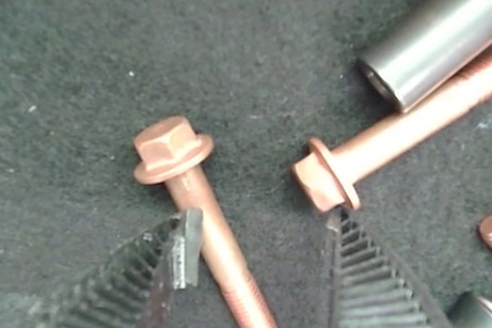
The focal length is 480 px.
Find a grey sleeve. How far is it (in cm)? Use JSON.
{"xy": [441, 37], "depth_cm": 10.1}
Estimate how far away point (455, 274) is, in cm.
13.5
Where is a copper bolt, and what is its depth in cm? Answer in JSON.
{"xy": [209, 241], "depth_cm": 12.4}
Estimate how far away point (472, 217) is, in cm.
13.0
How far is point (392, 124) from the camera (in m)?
0.112
